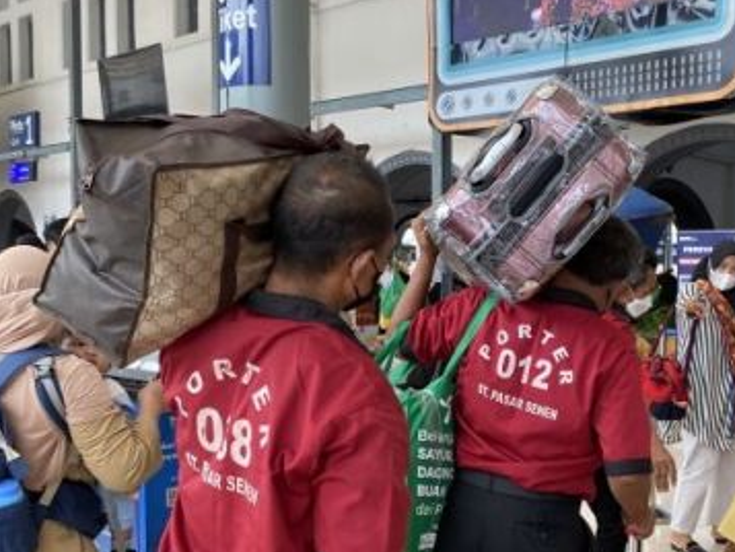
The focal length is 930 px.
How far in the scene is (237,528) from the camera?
4.00ft

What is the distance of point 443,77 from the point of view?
7814 mm

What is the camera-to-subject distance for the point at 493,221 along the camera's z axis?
1.66m

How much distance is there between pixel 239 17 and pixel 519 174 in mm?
1497

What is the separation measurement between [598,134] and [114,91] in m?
4.46

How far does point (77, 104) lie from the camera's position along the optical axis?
44.8 ft

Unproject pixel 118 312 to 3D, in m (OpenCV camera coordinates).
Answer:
(-0.31, 0.04, 1.20)

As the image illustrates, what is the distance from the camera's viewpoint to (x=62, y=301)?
1.28 metres

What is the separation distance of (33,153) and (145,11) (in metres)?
2.73

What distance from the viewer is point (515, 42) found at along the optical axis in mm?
7114

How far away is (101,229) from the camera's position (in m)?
1.22

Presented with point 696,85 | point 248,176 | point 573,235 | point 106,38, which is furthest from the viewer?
point 106,38

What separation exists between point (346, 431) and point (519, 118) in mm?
793

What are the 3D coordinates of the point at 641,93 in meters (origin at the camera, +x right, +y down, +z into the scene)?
(1.91, -1.27, 6.27)

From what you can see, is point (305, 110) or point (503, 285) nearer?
point (503, 285)

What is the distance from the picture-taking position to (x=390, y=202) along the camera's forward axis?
1.18 metres

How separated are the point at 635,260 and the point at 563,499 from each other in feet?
1.63

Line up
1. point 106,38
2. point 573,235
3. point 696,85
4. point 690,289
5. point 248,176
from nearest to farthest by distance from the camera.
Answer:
point 248,176, point 573,235, point 690,289, point 696,85, point 106,38

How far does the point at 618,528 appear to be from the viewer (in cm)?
254

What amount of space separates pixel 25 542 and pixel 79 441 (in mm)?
221

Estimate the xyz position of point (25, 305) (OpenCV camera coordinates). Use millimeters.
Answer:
(-689, 58, 1982)

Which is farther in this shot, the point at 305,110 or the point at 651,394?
the point at 651,394

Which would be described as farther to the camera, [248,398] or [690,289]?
[690,289]
